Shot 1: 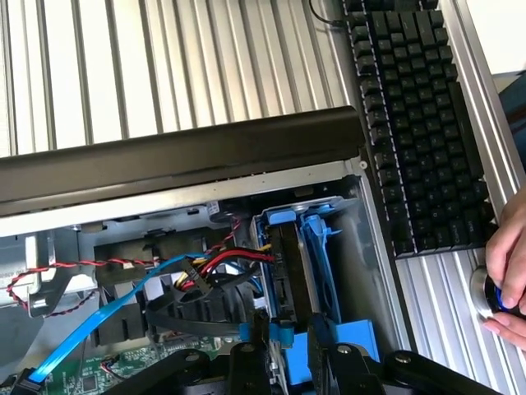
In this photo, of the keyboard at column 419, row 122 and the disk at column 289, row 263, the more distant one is the keyboard.
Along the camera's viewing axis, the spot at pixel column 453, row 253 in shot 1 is 14.4 inches out.
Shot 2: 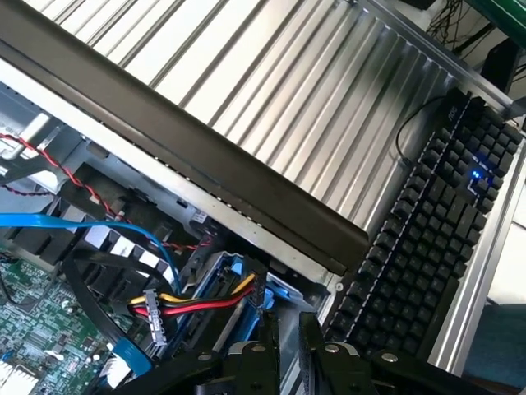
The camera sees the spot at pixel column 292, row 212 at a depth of 7.7 inches.
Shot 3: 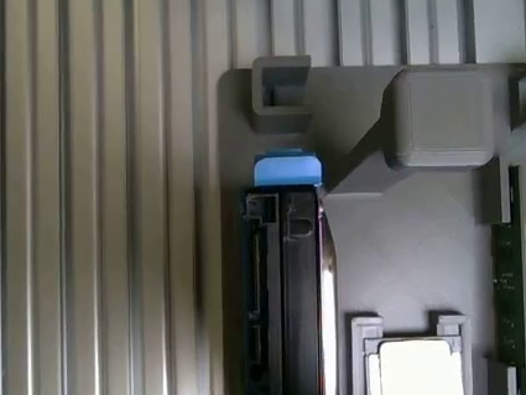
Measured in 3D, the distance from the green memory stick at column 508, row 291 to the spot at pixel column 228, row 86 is 7.6 inches.
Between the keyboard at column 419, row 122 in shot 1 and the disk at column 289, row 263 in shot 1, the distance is 10.3 inches.
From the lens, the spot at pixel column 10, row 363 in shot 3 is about 10.8 inches away.
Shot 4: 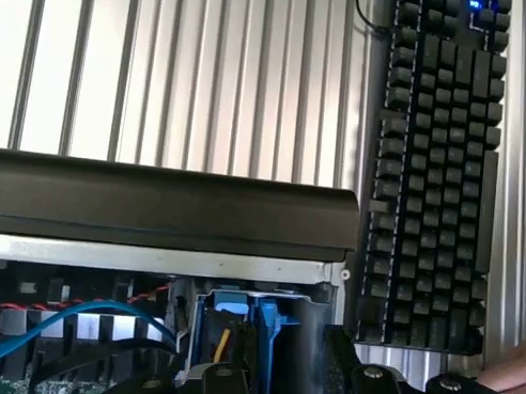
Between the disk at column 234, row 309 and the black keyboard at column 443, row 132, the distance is 10.9 inches.
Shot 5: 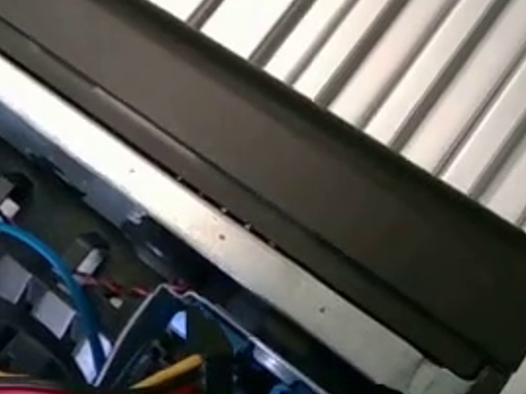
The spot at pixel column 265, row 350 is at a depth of 7.6 inches.
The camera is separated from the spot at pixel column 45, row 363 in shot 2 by 10.9 inches.
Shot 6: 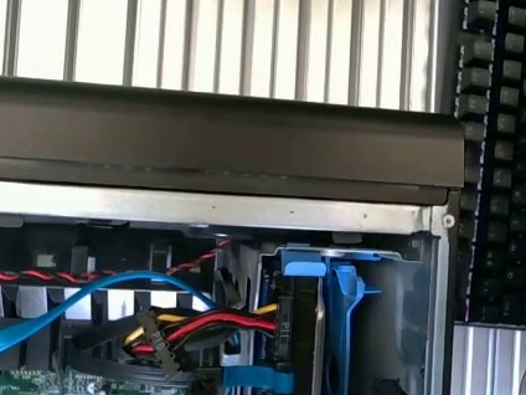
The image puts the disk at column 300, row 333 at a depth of 7.7 inches.
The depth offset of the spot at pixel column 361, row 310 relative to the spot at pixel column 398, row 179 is 2.5 inches.
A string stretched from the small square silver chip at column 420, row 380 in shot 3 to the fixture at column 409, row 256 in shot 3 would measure 2.6 inches.
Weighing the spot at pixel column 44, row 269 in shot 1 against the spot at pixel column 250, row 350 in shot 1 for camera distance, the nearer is the spot at pixel column 250, row 350 in shot 1.
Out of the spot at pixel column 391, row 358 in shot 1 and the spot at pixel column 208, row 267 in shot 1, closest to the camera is the spot at pixel column 391, row 358 in shot 1.
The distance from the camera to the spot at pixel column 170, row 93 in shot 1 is 14.9 inches.
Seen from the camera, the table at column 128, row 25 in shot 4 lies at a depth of 14.5 inches.
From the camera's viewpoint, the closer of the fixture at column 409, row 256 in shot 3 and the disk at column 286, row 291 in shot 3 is the disk.
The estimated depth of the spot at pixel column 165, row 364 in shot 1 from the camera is 3.6 inches.
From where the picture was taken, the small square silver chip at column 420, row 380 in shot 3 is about 9.8 inches away.
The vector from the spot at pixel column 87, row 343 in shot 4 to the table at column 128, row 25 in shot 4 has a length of 10.5 inches.
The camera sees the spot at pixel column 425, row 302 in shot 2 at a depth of 14.5 inches.
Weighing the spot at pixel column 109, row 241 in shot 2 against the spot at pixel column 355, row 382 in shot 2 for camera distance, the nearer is the spot at pixel column 355, row 382 in shot 2.
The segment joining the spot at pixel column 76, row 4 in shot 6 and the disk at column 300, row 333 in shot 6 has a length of 10.9 inches.
